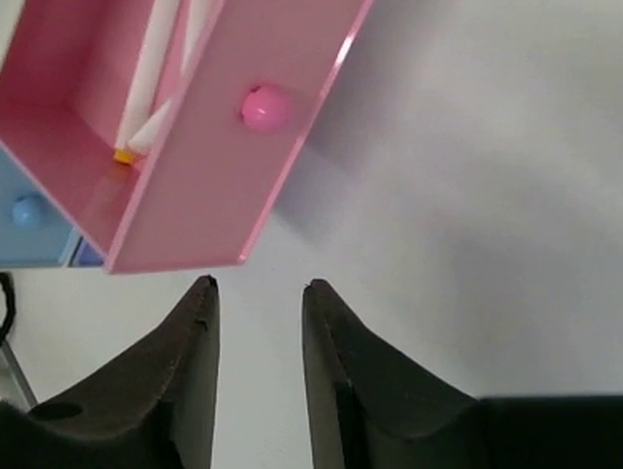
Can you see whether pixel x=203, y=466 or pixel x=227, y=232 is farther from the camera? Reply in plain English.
pixel x=227, y=232
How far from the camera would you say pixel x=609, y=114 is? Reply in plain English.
Pixel x=609, y=114 sits about 10.7 in away.
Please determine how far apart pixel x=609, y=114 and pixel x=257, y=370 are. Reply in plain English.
Approximately 9.3 in.
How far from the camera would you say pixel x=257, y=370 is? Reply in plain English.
The depth is 15.0 in.
